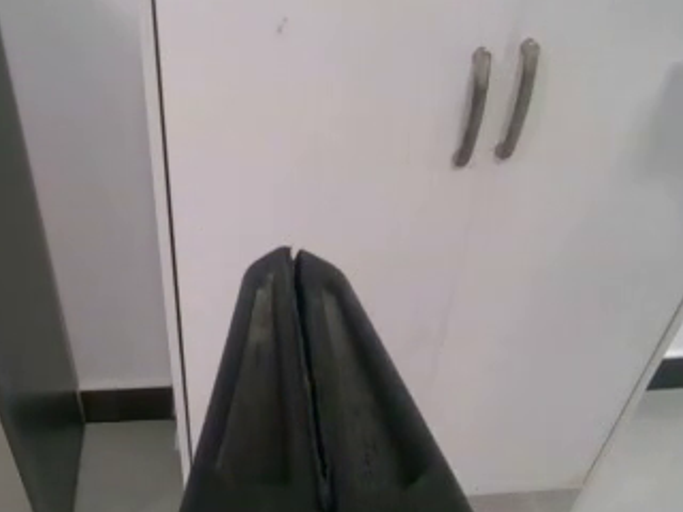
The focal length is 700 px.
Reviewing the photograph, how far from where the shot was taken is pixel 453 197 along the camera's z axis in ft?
1.835

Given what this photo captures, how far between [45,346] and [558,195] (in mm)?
577

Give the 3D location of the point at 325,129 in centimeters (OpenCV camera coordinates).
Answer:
(-1.4, -8.9, 50.4)

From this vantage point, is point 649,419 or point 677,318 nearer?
point 677,318

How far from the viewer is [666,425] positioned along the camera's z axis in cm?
109.7

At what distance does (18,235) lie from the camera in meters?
0.692

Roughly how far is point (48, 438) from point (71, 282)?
199mm

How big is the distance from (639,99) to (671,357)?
2.344ft

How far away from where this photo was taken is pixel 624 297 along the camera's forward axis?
2.169ft

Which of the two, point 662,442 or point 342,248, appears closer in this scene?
point 342,248

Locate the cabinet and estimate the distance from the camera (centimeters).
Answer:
(410, 229), 57.0 centimeters

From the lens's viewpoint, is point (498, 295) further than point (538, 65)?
Yes

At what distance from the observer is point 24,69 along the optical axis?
689mm

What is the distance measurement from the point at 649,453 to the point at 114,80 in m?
0.893

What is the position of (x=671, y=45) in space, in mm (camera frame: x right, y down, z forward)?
(219, -141, 519)

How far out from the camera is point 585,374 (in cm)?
72.0

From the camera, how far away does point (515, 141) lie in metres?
0.533

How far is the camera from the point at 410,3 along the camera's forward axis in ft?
1.521
